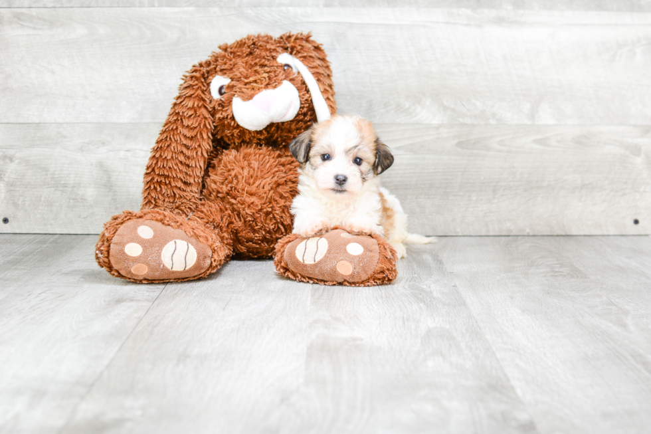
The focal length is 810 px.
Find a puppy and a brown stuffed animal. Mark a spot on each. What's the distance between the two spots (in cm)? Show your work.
Puppy: pixel (347, 183), depth ≈ 112.2 cm
Brown stuffed animal: pixel (234, 171), depth ≈ 121.7 cm
Offset across the image ≈ 17.0 cm
Depth offset = 121.7 − 112.2 = 9.5 cm
Straight-line distance = √(offset across the image² + depth offset²) = √(17.0² + 9.5²) = 19.5 cm
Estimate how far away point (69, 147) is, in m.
1.384
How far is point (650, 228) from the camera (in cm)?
147.4
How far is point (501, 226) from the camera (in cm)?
144.8
